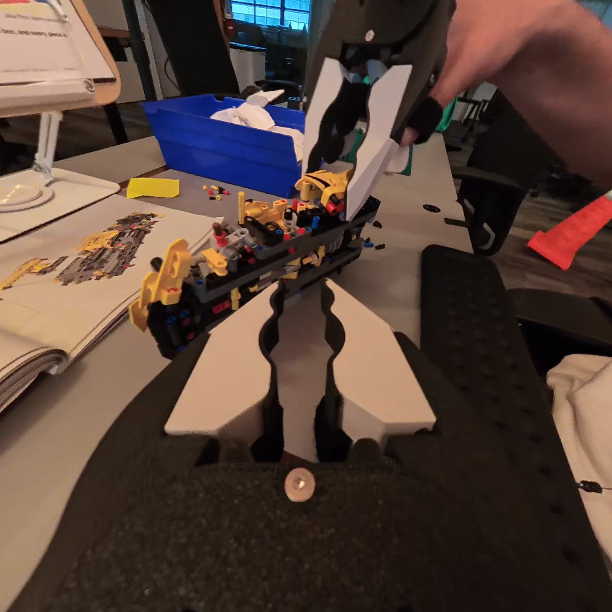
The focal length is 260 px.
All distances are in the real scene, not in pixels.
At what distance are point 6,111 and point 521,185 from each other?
47.85 inches

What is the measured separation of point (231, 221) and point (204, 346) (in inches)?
13.66

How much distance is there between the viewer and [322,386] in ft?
0.718

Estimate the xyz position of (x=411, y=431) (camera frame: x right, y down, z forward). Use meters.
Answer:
(0.026, 0.031, 0.063)

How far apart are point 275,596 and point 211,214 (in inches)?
17.06

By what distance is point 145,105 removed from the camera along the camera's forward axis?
43.9cm

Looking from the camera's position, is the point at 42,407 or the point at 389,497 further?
the point at 42,407

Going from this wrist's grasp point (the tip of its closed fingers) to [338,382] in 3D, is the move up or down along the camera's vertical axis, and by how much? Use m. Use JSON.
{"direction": "down", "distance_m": 0.037}

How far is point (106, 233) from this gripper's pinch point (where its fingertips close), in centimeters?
32.8

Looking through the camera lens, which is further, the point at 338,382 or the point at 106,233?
the point at 106,233

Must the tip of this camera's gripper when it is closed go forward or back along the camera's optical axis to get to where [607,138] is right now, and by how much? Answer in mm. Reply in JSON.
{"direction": "forward", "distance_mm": 83}

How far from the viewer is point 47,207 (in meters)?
0.361

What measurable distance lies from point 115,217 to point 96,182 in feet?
0.442

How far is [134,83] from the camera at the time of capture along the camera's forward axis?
3.702m

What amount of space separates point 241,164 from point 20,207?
31.4 centimetres

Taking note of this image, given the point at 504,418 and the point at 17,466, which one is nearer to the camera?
the point at 17,466

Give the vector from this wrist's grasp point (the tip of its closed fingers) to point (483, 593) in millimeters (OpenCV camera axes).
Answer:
(26, 57, -115)

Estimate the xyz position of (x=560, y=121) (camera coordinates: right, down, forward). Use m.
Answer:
(0.236, -0.171, 0.238)

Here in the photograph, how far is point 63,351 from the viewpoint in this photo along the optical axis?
0.199m

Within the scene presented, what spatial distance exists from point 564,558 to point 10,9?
65.1 centimetres

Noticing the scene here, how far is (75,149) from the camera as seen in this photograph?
2230 millimetres

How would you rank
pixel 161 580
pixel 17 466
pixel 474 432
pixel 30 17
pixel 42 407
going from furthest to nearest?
pixel 30 17 > pixel 42 407 > pixel 17 466 > pixel 474 432 > pixel 161 580

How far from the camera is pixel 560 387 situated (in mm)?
269

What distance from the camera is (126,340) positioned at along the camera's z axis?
9.01 inches

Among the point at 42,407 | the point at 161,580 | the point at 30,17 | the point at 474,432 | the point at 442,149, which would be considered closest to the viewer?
the point at 161,580

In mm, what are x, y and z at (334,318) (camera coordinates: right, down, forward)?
(12, 5, 105)

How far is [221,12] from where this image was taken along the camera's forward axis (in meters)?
3.083
